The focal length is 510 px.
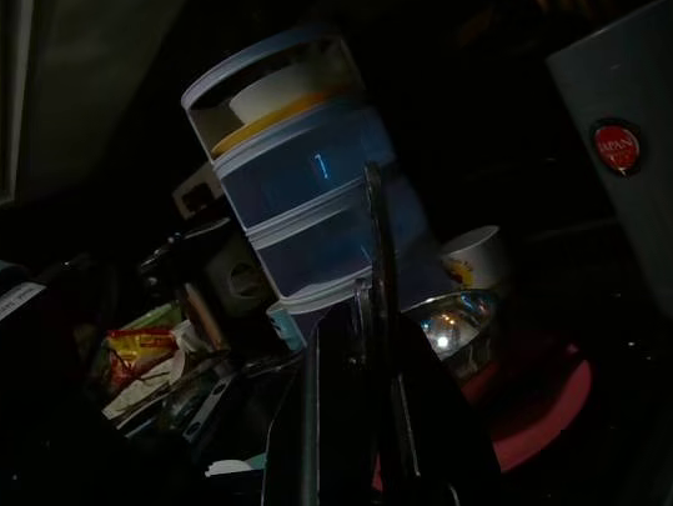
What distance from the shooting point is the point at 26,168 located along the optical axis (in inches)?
41.26

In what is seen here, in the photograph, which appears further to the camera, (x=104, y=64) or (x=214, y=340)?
(x=214, y=340)

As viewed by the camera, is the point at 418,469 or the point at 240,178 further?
the point at 240,178

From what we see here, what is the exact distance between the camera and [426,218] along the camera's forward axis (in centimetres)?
66.4

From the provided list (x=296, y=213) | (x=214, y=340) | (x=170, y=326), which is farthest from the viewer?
(x=170, y=326)

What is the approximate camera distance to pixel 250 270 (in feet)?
2.920

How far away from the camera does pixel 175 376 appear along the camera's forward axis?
0.927 m

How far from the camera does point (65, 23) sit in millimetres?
610

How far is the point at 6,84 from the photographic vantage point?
738 mm

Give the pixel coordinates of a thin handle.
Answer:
[377, 250]

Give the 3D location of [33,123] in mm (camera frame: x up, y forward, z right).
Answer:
(226, 854, -529)

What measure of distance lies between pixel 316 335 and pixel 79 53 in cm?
77.3

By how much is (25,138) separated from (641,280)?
0.987 m

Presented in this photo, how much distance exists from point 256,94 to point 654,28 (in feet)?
1.328

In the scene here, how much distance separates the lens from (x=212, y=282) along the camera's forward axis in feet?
2.811

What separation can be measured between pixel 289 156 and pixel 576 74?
1.085 feet

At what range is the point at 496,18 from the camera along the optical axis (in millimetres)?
553

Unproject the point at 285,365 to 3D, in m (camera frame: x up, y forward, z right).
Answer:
(-0.176, 0.793, -0.080)
